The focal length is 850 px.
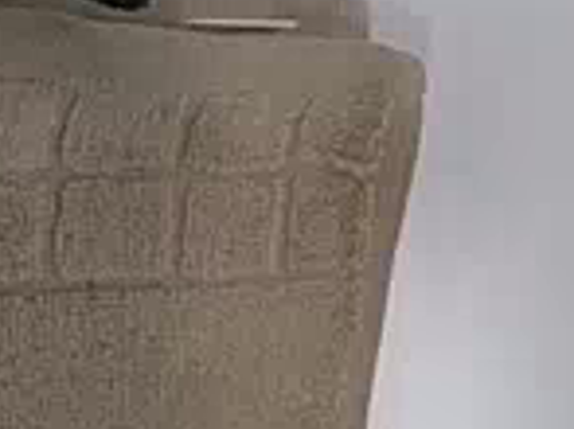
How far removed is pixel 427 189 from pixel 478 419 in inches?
4.11

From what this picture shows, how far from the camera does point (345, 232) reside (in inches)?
10.22

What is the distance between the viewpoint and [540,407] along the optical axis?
338 mm

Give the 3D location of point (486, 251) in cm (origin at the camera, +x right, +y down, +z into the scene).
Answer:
(7.2, 1.3, 30.1)

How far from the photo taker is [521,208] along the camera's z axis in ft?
0.981

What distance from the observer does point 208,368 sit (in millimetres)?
258

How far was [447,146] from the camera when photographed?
28.0 cm

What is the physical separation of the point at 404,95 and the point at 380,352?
9.7cm

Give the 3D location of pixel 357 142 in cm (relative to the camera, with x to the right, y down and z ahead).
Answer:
(2.1, -2.1, 24.9)

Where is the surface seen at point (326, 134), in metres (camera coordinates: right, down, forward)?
(0.012, -0.023, 0.245)

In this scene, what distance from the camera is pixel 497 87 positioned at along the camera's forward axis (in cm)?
27.8

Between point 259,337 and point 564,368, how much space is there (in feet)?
0.475

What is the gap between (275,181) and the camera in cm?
24.6

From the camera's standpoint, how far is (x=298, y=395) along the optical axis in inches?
10.80

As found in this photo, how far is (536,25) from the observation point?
274 millimetres

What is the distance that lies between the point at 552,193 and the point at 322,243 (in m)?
0.098
